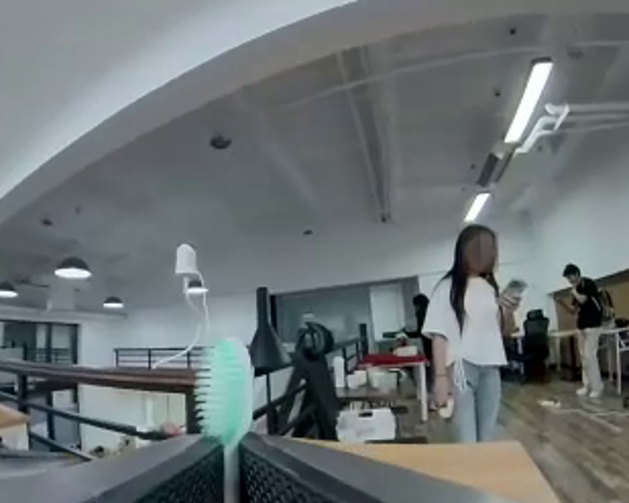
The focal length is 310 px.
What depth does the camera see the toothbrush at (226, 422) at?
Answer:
9.0 cm
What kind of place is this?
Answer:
It looks like an open indoor office or workshop with white walls and a high ceiling.
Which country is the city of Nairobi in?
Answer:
Kenya
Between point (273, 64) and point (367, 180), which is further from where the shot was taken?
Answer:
Point (367, 180)
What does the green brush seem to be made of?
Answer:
Plastic
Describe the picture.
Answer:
A gripper holds a mint-green brush near a railing, while a long-haired person in a white top and jeans stands nearby and others are in the background of a large room.
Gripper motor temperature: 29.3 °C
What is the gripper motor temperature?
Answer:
29.3 °C
